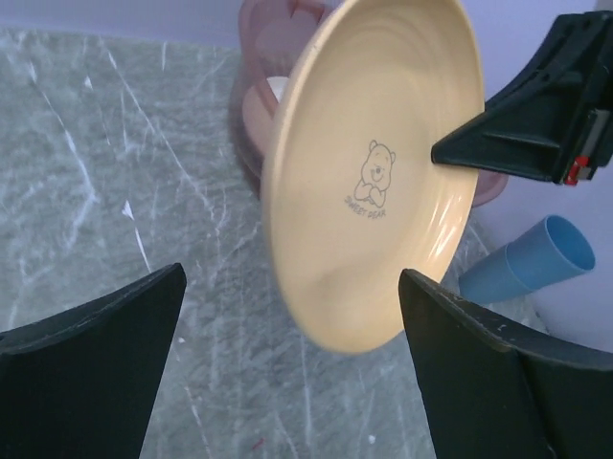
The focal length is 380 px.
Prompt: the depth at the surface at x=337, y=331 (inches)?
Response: It's about 8.0 inches away.

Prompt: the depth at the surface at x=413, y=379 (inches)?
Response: It's about 19.4 inches away.

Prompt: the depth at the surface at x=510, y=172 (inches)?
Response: It's about 10.2 inches away.

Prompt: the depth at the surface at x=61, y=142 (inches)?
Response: It's about 17.0 inches away.

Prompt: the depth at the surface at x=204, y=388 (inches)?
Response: It's about 14.9 inches away.

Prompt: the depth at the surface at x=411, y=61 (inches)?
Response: It's about 8.5 inches away.

